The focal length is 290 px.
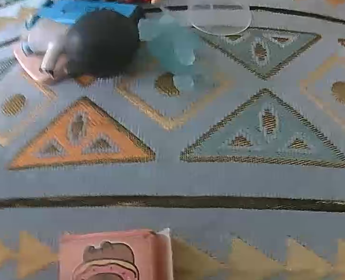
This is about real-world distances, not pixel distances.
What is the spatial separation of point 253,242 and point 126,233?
57mm

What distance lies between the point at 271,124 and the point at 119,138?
0.254 ft

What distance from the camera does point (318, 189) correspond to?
0.419ft

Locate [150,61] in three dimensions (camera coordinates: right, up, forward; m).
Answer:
(-0.011, 0.046, 0.167)

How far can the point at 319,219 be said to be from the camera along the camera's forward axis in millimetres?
122

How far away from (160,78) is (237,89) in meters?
0.042

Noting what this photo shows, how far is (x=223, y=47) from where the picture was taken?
166mm

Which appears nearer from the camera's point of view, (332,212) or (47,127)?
(332,212)

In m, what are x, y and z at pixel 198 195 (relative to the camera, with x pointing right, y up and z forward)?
(0.012, -0.025, 0.133)

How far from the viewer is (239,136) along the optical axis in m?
0.142

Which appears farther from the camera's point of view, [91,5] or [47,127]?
[91,5]

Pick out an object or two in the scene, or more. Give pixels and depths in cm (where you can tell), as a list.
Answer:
- clear disc [221, 2]
- black helmet-like toy [102, 44]: 14.0 cm

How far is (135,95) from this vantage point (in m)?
0.159

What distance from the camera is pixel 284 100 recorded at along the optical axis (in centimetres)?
14.8

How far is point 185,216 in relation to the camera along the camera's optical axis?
12.9 cm

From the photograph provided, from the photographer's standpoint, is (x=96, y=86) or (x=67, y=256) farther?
(x=96, y=86)

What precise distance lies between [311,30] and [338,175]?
9.8cm

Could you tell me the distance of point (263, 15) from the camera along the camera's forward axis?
0.175 m
